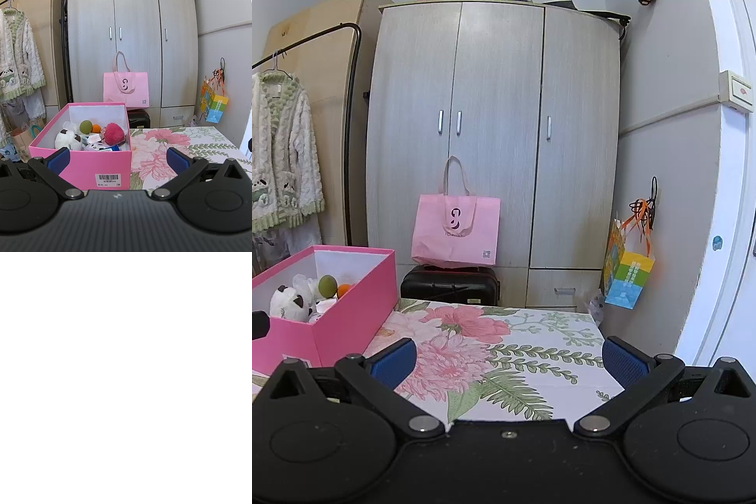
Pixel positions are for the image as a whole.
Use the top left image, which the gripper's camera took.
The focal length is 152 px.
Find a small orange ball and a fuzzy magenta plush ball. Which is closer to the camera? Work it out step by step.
Small orange ball: pixel (96, 128), depth ≈ 48.4 cm
Fuzzy magenta plush ball: pixel (114, 133), depth ≈ 42.2 cm
Comparison: 42.2 < 48.4
Closer: fuzzy magenta plush ball
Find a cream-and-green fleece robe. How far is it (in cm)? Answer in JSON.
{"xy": [9, 58], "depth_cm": 74.4}
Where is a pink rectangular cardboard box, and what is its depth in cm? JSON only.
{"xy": [82, 170], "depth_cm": 27.0}
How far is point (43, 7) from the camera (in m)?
0.935
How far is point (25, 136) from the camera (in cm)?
96.6
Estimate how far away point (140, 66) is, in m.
1.087
